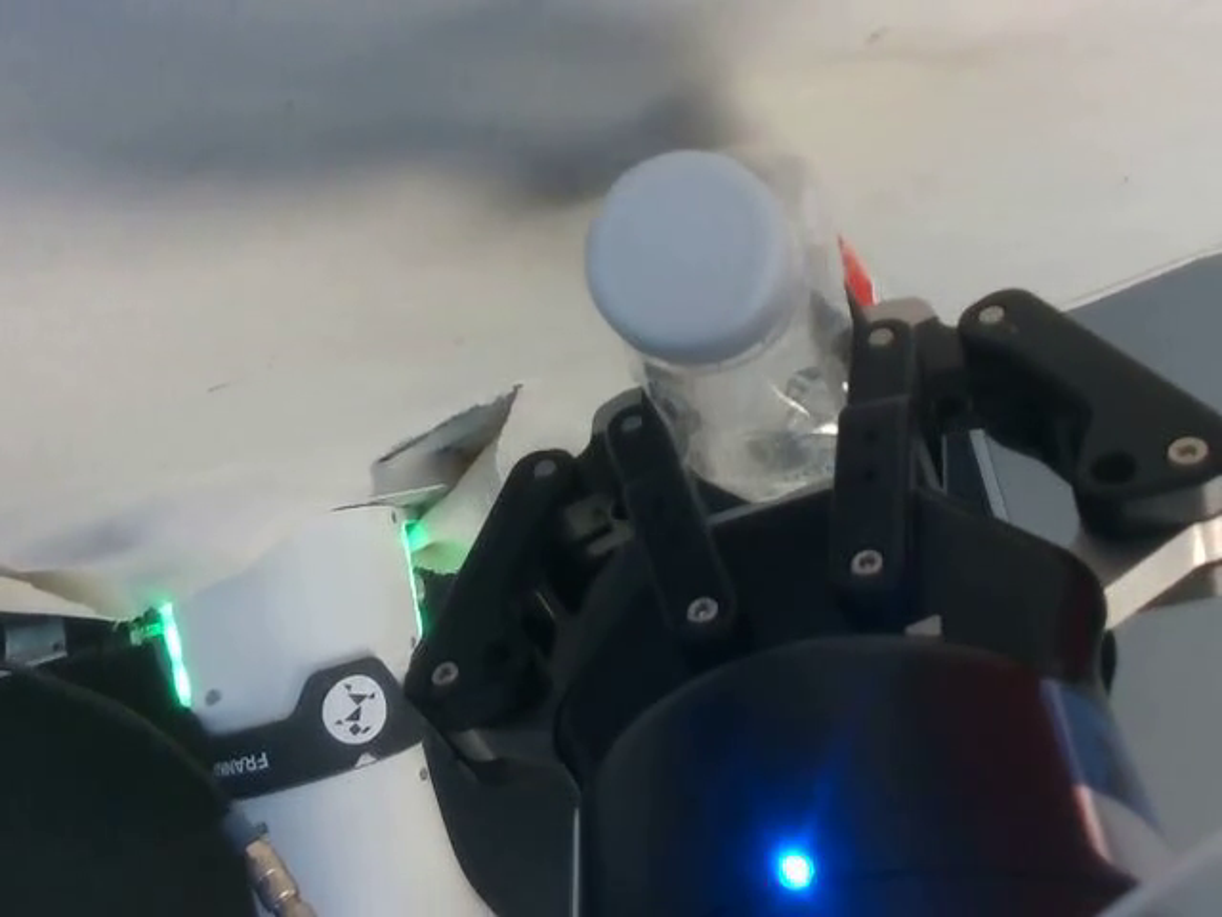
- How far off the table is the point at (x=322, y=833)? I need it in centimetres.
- 18.5 centimeters
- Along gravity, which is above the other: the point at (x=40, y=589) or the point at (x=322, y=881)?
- the point at (x=322, y=881)
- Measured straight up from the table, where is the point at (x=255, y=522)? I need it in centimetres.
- 2.0 centimeters
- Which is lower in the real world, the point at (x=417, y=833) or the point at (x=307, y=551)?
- the point at (x=307, y=551)
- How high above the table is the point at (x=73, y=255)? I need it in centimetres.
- 0.0 centimeters
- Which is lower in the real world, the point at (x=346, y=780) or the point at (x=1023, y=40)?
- the point at (x=1023, y=40)
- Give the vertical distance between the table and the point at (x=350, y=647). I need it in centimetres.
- 9.2 centimeters
